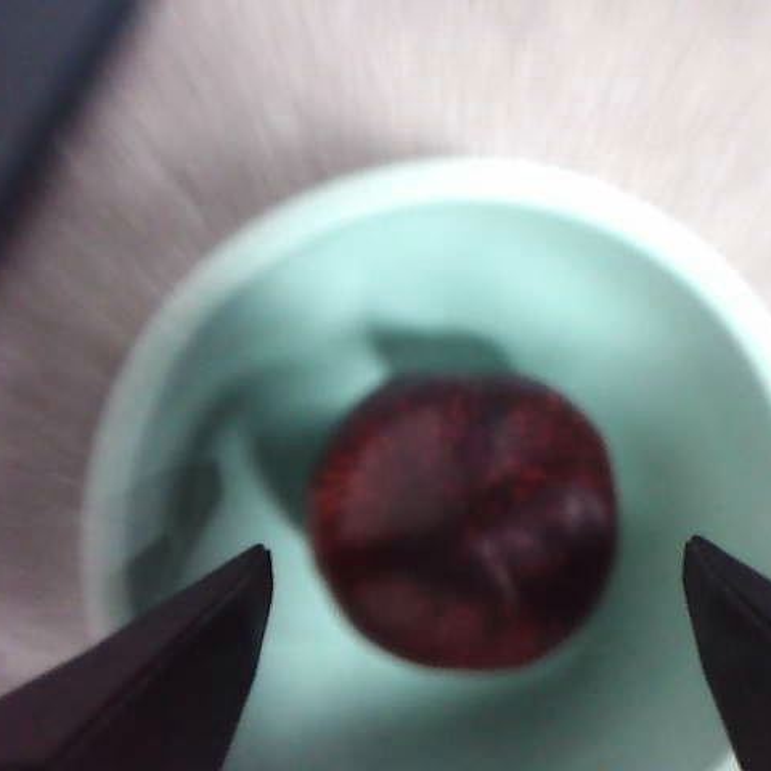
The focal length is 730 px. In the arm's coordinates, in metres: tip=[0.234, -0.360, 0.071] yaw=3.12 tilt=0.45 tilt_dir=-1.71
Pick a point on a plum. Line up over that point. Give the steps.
Plum: at (463, 522)
Where the gripper would land: (486, 561)
Error right in the picture: about -0.004 m
Error up in the picture: about 0.007 m
Picture right, in the arm's axes = (cos(yaw), sin(yaw)) = (cos(3.12), sin(3.12)) = (-1.000, 0.022)
Picture up, in the arm's axes = (-sin(yaw), cos(yaw)) = (-0.022, -1.000)
Move = error right * picture right + error up * picture up = -0.004 * (-1.000, 0.022) + 0.007 * (-0.022, -1.000) = (0.004, -0.007) m
New position = tip + move = (0.234, -0.360) + (0.004, -0.007) = (0.238, -0.367) m
Length of the move = sqrt(0.004^2 + (-0.007)^2) = 0.008 m
Lined up before the move (within 0.02 m)? 0.008 < 0.02, so yes
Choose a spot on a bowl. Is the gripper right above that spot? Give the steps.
Bowl: at (760, 402)
Where the gripper would land: (486, 561)
Error right in the picture: about 0.049 m
Error up in the picture: about 0.027 m
Picture right, in the arm's axes = (cos(yaw), sin(yaw)) = (cos(3.12), sin(3.12)) = (-1.000, 0.022)
Picture up, in the arm's axes = (-sin(yaw), cos(yaw)) = (-0.022, -1.000)
Move = error right * picture right + error up * picture up = 0.049 * (-1.000, 0.022) + 0.027 * (-0.022, -1.000) = (-0.050, -0.026) m
New position = tip + move = (0.234, -0.360) + (-0.050, -0.026) = (0.184, -0.386) m
Length of the move = sqrt((-0.050)^2 + (-0.026)^2) = 0.056 m
Lined up (within 0.02 m)? 0.056 >= 0.02, so no
